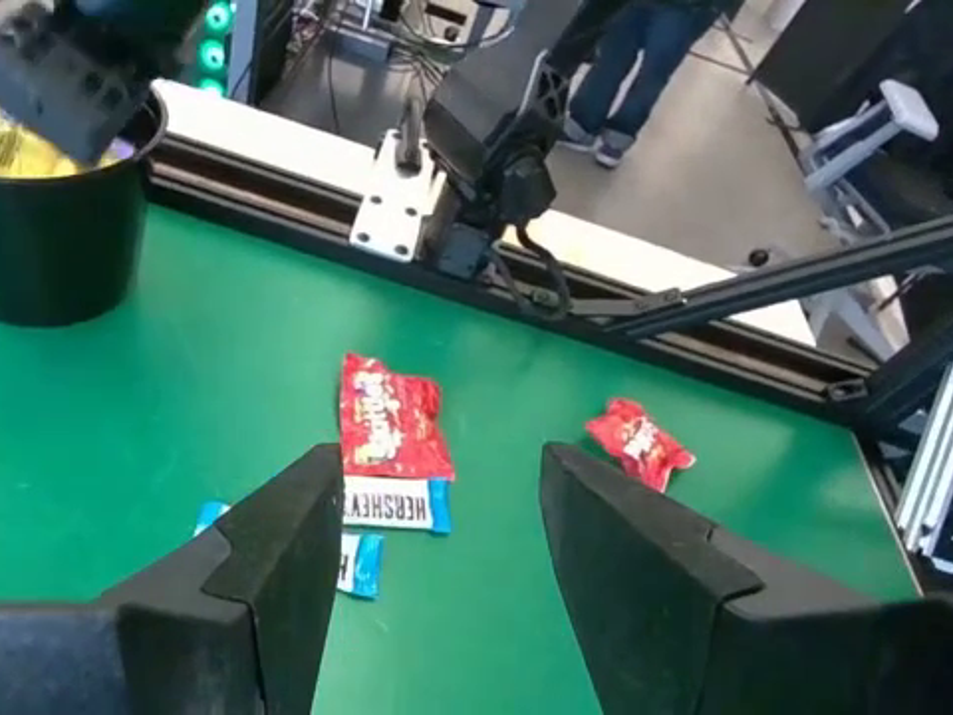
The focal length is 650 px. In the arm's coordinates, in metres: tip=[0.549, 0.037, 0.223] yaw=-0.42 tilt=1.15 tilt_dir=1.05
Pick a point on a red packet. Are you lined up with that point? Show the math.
Red packet: at (388, 422)
Spot straight below the gripper: below the picture
Offset right in the picture ≈ 0.036 m
Offset up in the picture ≈ 0.187 m
Picture right, in the arm's axes = (cos(yaw), sin(yaw)) = (cos(-0.42), sin(-0.42)) = (0.913, -0.408)
Picture up, in the arm's axes = (-sin(yaw), cos(yaw)) = (0.408, 0.913)
Move = offset right × picture right + offset up × picture up = 0.036 × (0.913, -0.408) + 0.187 × (0.408, 0.913) = (0.109, 0.156) m
Target = tip + move = (0.549, 0.037) + (0.109, 0.156) = (0.658, 0.193) m
Distance to move = √(0.109² + 0.156²) = 0.190 m
Lined up (within 0.02 m)? 0.190 ≥ 0.02, so no
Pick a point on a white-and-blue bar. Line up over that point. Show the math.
White-and-blue bar: at (388, 505)
Spot straight below the gripper: below the picture
Offset right in the picture ≈ 0.038 m
Offset up in the picture ≈ 0.133 m
Picture right, in the arm's axes = (cos(yaw), sin(yaw)) = (cos(-0.42), sin(-0.42)) = (0.913, -0.408)
Picture up, in the arm's axes = (-sin(yaw), cos(yaw)) = (0.408, 0.913)
Move = offset right × picture right + offset up × picture up = 0.038 × (0.913, -0.408) + 0.133 × (0.408, 0.913) = (0.089, 0.106) m
Target = tip + move = (0.549, 0.037) + (0.089, 0.106) = (0.638, 0.143) m
Distance to move = √(0.089² + 0.106²) = 0.138 m
Lined up to begin with (within 0.02 m)? 0.138 ≥ 0.02, so no
